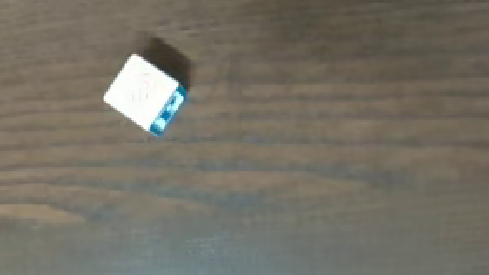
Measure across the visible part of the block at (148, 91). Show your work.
Physical span ~ 3.0 cm
Edge pixels: (130, 119), (162, 71)
Span in the image = sqrt((162 - 130)**2 + (119 - 71)**2) = 58 px
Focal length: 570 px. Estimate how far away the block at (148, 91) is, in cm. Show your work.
Depth = focal length * physical span / span in the image = 570 * 3.0 / 58 = 29.5 cm
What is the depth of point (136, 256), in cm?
32.9
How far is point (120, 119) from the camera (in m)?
0.331
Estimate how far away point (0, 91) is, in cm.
34.7
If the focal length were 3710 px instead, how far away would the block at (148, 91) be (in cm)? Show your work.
Depth = focal length * physical span / span in the image = 3710 * 3.0 / 58 = 191.9 cm
